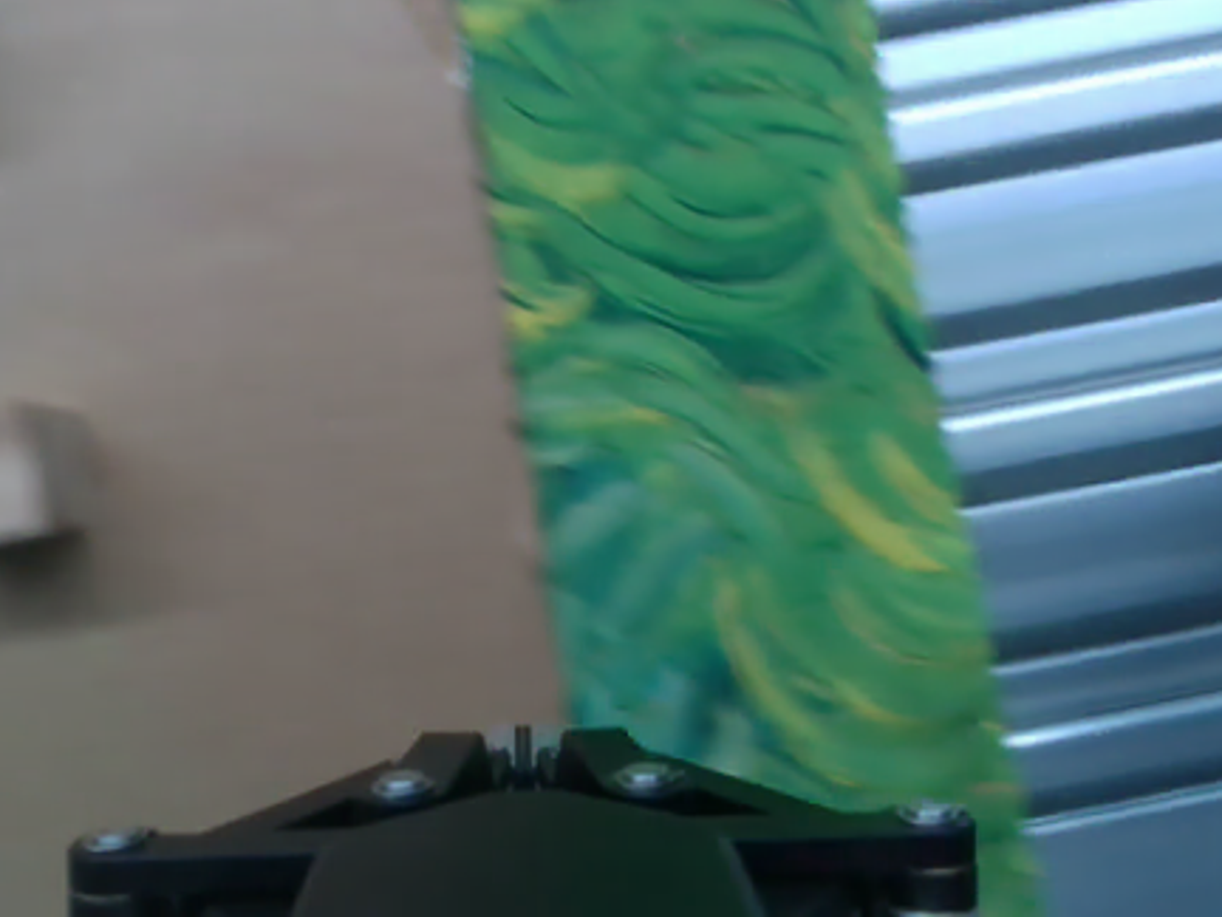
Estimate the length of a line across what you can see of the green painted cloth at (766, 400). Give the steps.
Physical span ≈ 10.1 cm
Endpoints: (529, 446), (926, 370)
Apparent span = √((926 - 529)² + (446 - 370)²) = 404 px
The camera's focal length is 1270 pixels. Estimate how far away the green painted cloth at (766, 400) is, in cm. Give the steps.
Distance from the camera = focal length · physical span / apparent span = 1270 · 10.1 / 404 = 31.8 cm
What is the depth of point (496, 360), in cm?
31.2
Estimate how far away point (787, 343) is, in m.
0.318
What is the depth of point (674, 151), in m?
0.319
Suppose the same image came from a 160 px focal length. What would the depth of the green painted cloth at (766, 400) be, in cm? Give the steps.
Distance from the camera = focal length · physical span / apparent span = 160 · 10.1 / 404 = 4.0 cm
